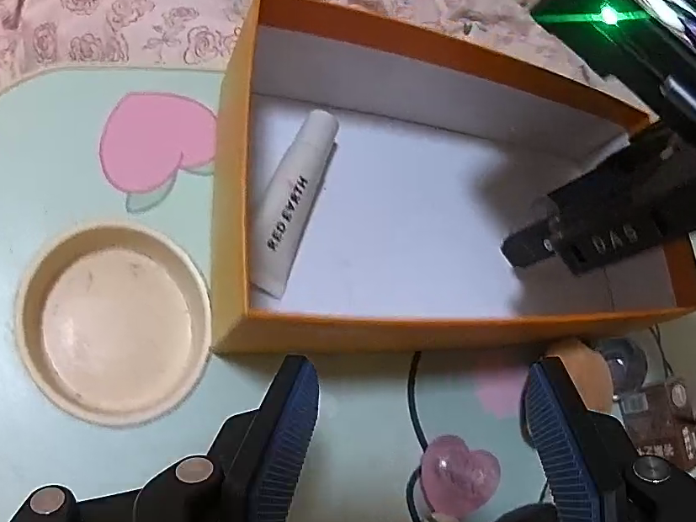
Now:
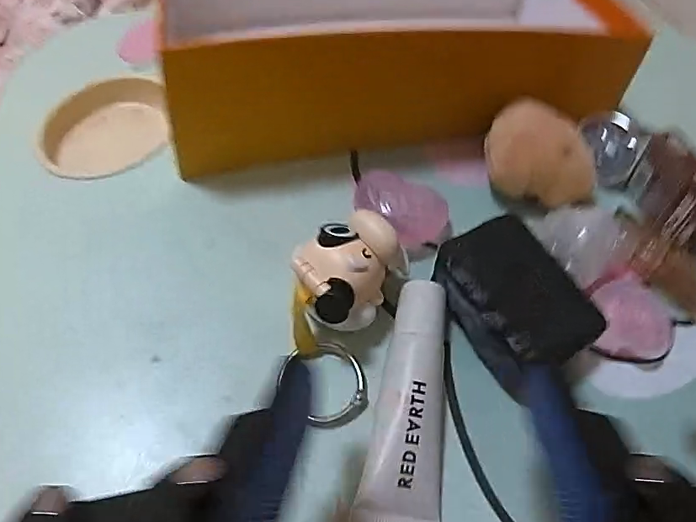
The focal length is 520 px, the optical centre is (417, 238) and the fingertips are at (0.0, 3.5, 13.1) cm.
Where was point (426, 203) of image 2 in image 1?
[483, 467]
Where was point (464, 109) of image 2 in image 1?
[522, 336]
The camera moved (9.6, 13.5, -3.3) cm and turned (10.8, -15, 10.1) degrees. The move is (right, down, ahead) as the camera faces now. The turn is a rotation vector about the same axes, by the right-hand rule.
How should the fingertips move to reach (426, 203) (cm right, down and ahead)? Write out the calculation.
Match in image 1: (483, 467)
Lens distortion: large, but it has little effect on this depth
Corrected for the turn = (483, 467) rotated by (-10.8, 15, -10.1) degrees = (705, 592)
Parallax in y = 592 − 203 = 389 px
Pixels from centre = 592 − 238 = 354 px
Depth = (focal length × move down − pixels from centre × move ahead) / parallax = (520 × 13.5 − 354 × (-3.3)) / 389 = (7020 − (-1168.2)) / 389 = 8188.2 / 389 = 21.0 cm
Right of the camera = (x − centre x) × depth / focal length = (426 − 417) × 21.0 / 520 = 0.4 cm
Down from the camera = (y − centre y) × depth / focal length = (203 − 238) × 21.0 / 520 = -1.4 cm
Offset = (right, down, depth) − fingertips = (0.4, -1.4, 21.0) − (0.0, 3.5, 13.1) = (0.4, -4.9, 7.9) cm
Between the fingers? no
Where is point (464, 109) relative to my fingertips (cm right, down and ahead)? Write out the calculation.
Match in image 1: (522, 336)
Lens distortion: small
Corrected for the turn = (522, 336) rotated by (-10.8, 15, -10.1) degrees = (714, 422)
Parallax in y = 422 − 109 = 313 px
Pixels from centre = 422 − 238 = 184 px
Depth = (focal length × move down − pixels from centre × move ahead) / parallax = (520 × 13.5 − 184 × (-3.3)) / 313 = (7020 − (-607.2)) / 313 = 7627.2 / 313 = 24.4 cm
Right of the camera ≈ 2.3 cm
Down from the camera ≈ -6.2 cm
Offset = (right, down, depth) − fingertips = (2.3, -6.2, 24.4) − (0.0, 3.5, 13.1) = (2.3, -9.7, 11.3) cm
Between the fingers? no
